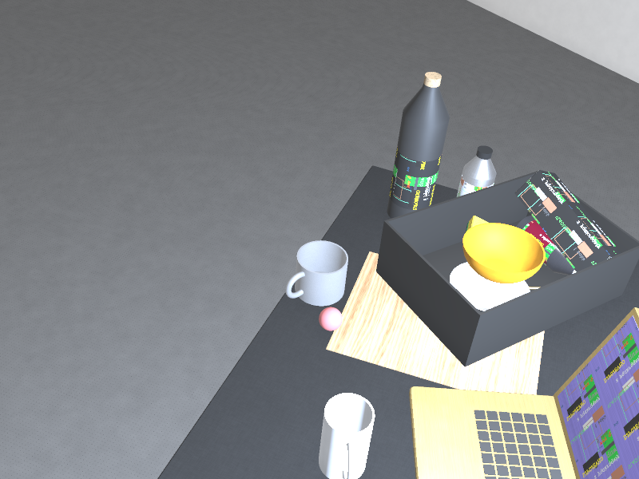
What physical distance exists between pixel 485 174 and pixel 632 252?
0.306 m

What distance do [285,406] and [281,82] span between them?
9.509 ft

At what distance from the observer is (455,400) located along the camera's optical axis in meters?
1.117

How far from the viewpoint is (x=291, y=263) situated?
2.690 meters

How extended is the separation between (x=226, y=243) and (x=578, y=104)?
2157mm

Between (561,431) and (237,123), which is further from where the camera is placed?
(237,123)

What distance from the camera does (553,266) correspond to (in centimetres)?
135.1

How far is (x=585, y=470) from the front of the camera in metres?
1.009

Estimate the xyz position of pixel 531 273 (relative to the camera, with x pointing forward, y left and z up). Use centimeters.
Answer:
(119.3, -34.9, -5.6)

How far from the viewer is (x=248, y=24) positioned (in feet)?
14.204

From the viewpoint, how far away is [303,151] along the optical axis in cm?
329.1

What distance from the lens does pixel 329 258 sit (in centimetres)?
131.2

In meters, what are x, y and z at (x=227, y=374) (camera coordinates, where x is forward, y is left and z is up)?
(2.265, 0.289, -0.424)

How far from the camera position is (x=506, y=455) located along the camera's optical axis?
104.6 centimetres

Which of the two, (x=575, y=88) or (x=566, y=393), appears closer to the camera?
(x=566, y=393)

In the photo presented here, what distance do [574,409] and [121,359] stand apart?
5.167ft

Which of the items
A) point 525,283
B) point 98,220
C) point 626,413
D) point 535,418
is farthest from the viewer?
point 98,220

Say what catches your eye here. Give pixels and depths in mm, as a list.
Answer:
- bowl [502,252]: 1292 mm
- bottle [418,149]: 1355 mm
